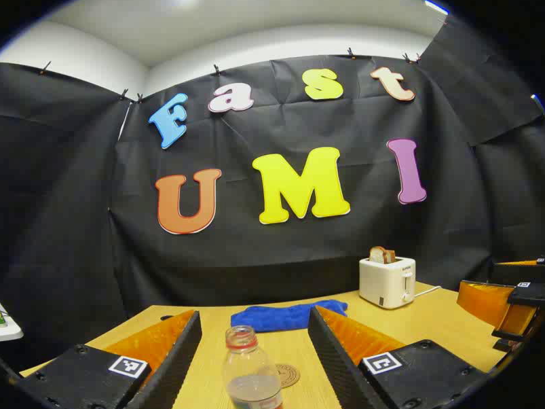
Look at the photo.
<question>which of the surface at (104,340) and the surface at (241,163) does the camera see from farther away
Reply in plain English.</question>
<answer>That's the surface at (241,163).</answer>
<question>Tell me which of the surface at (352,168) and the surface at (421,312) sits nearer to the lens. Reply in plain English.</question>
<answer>Closer: the surface at (421,312)</answer>
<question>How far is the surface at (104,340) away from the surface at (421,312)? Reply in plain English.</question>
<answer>About 86.0 cm apart.</answer>
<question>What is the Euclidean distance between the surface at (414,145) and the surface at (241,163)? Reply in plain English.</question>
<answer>Somewhere around 70.1 cm.</answer>
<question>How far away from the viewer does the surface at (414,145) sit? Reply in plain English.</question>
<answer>Somewhere near 69.4 cm.</answer>
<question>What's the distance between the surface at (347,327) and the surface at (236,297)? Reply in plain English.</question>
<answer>About 68.4 cm.</answer>
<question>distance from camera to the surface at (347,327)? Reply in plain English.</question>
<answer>Depth: 10.3 cm.</answer>
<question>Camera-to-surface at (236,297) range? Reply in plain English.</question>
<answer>69.6 cm.</answer>
